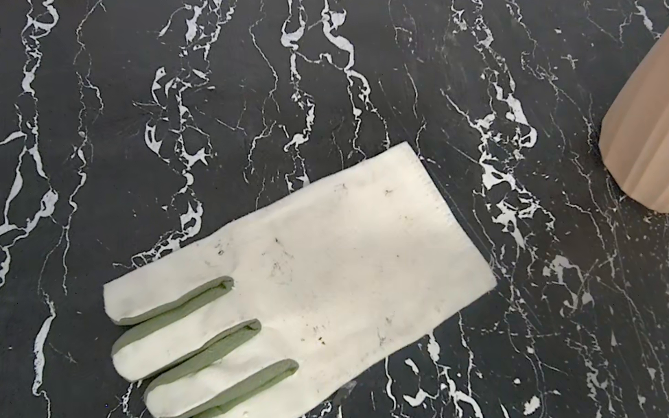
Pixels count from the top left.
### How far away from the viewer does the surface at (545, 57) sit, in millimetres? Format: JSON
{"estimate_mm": 449}

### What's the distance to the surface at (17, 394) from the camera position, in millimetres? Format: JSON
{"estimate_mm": 279}

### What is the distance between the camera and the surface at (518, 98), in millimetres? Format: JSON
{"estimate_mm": 425}

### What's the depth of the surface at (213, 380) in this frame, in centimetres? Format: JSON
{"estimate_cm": 28.3}

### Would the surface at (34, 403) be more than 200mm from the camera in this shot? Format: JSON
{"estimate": true}

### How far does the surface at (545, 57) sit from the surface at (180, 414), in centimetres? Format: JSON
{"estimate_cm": 42.2}

